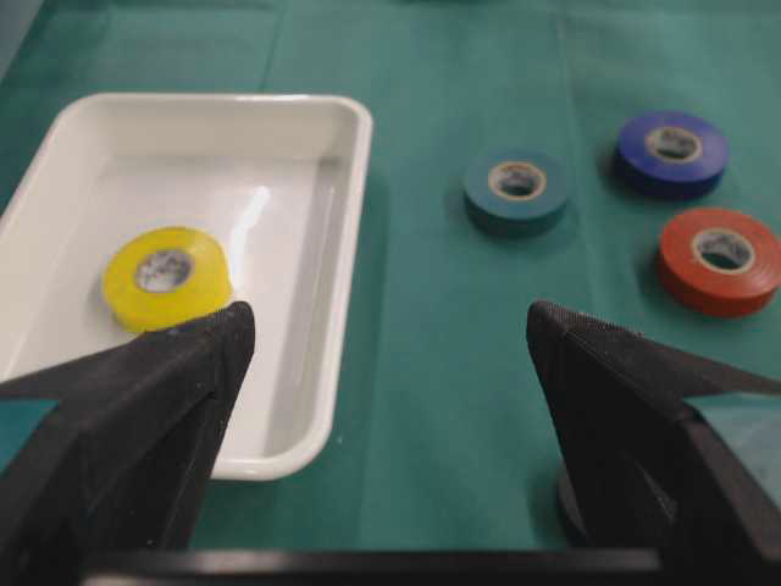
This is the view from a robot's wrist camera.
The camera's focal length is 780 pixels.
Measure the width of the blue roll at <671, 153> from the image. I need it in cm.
7.3 centimetres
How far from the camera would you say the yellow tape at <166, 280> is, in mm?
480 millimetres
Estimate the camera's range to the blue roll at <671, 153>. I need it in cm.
55.0 centimetres
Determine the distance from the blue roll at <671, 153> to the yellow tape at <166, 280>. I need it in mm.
358 millimetres
